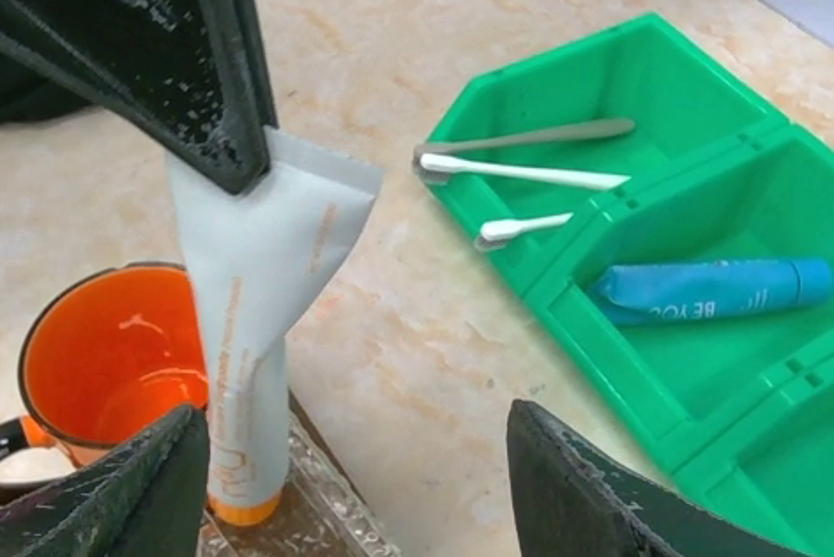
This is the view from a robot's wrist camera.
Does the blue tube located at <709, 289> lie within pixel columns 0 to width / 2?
no
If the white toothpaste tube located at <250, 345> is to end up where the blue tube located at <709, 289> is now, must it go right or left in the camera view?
right
